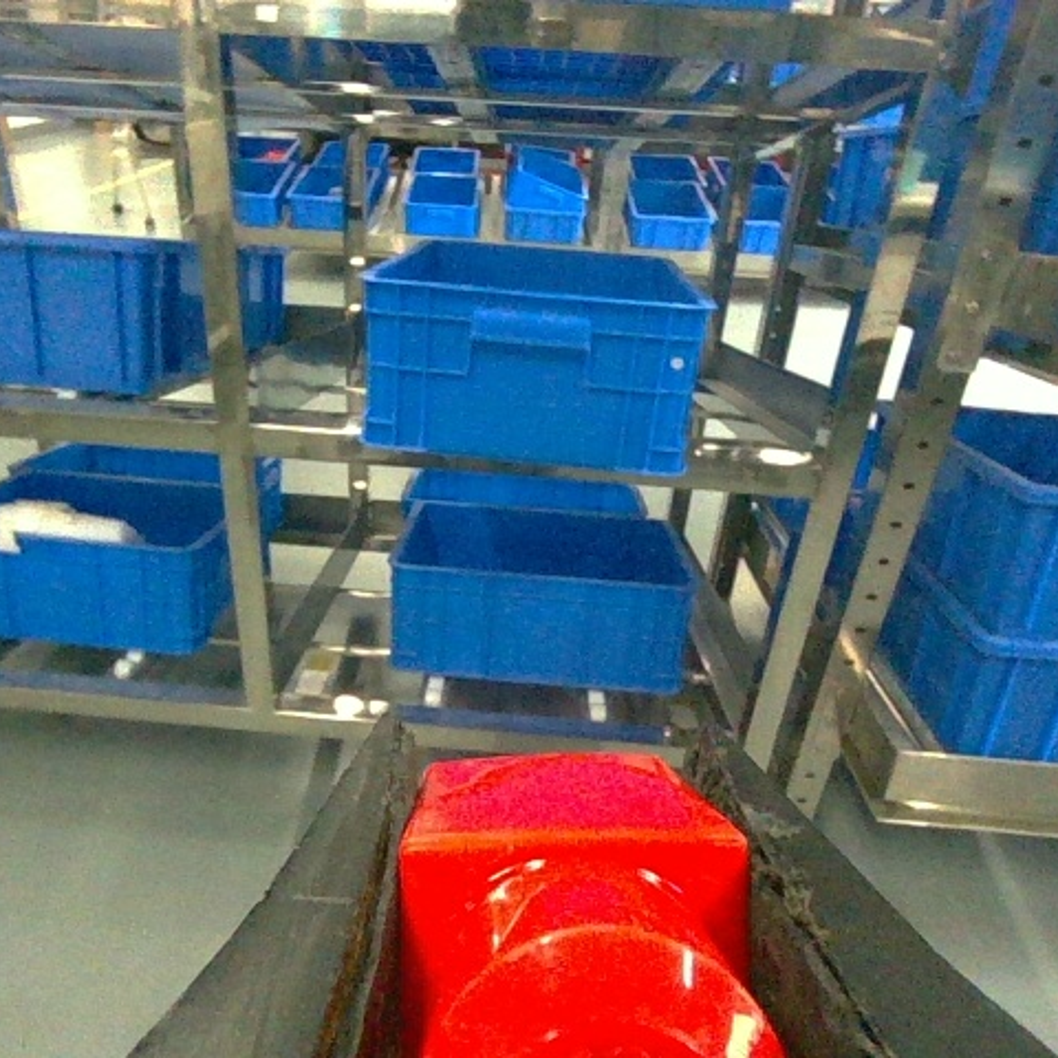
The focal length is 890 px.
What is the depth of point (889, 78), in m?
0.823
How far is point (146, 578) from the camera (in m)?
1.225
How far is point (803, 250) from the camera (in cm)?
138.3
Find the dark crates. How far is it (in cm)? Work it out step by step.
Position in the image: (530, 355)
Edge pixels: (365, 339), (696, 371)
Span in pixels = sqrt((696 - 365)^2 + (371 - 339)^2) = 333 px
Physical span: about 30.4 cm
Distance = focal length * physical span / span in pixels = 890 * 30.4 / 333 = 81.2 cm
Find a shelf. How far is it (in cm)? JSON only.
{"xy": [221, 422], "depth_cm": 94.8}
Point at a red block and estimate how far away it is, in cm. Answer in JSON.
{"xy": [567, 884], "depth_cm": 7.3}
